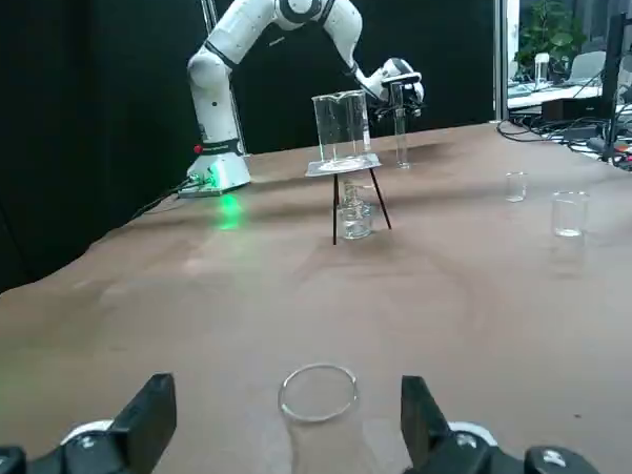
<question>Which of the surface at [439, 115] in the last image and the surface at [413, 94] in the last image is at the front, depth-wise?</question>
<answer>the surface at [413, 94] in the last image</answer>
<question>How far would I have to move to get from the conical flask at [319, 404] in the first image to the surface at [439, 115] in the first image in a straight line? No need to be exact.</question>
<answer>around 1636mm</answer>
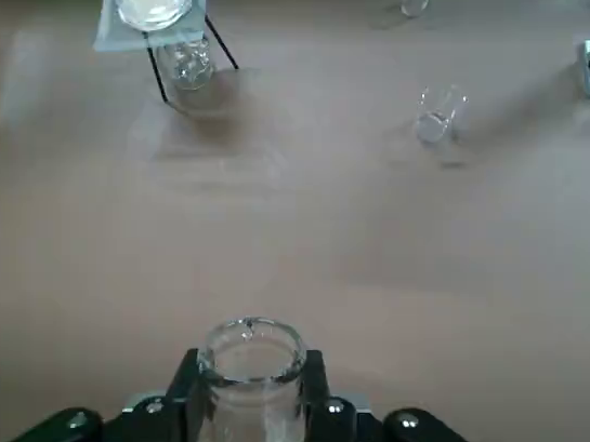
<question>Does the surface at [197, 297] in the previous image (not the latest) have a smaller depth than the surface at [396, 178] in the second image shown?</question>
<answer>no</answer>
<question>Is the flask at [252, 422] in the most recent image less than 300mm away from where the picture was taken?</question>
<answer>yes</answer>
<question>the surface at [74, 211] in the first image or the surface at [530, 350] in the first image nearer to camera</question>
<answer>the surface at [530, 350] in the first image</answer>
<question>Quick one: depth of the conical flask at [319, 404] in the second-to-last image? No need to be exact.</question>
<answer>around 368mm</answer>
